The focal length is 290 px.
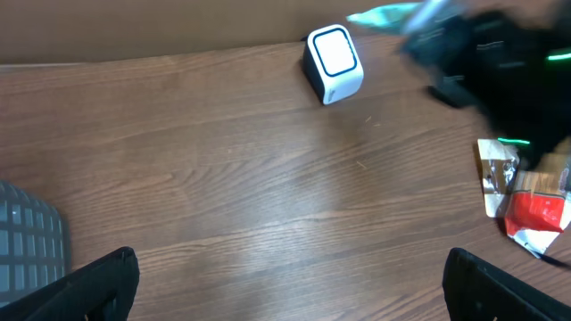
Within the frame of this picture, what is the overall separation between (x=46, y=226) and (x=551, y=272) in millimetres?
841

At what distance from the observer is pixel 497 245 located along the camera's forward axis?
0.537m

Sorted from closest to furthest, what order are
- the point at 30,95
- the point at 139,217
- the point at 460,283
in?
the point at 460,283, the point at 139,217, the point at 30,95

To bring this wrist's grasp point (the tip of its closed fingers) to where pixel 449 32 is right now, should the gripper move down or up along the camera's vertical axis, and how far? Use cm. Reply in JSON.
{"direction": "up", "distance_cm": 15.4}

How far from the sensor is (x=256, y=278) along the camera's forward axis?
0.472 meters

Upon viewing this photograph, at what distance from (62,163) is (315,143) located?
453 millimetres

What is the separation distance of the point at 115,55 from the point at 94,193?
0.279 metres

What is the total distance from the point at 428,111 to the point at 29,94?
78.8cm

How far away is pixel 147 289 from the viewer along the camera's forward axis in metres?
0.450

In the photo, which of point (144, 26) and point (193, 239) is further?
point (144, 26)

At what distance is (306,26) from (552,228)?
578mm

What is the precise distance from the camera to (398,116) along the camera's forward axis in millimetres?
607

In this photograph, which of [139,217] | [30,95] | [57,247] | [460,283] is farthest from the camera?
[30,95]

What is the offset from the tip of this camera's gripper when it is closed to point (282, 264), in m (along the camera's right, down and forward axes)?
(-0.007, 0.139, 0.389)

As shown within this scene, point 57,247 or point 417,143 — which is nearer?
point 57,247

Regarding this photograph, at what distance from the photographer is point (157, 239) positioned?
18.72 inches

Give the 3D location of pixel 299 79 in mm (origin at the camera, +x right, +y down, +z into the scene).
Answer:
(26, -171, 609)

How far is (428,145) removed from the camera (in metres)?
0.593

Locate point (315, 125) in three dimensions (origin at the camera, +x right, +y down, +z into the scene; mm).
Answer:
(56, -72, 578)

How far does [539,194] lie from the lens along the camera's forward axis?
1.632 ft

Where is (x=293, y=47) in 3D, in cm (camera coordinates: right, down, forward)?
(1.3, -25.0, 63.6)

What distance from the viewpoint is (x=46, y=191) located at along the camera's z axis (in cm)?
48.0

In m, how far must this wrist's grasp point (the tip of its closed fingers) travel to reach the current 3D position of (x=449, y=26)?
0.278

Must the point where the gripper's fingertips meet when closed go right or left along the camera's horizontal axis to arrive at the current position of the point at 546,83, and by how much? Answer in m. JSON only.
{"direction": "right", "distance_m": 0.203}

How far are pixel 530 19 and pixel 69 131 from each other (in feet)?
3.639

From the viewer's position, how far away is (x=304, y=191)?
20.90 inches

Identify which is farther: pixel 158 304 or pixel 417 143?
pixel 417 143
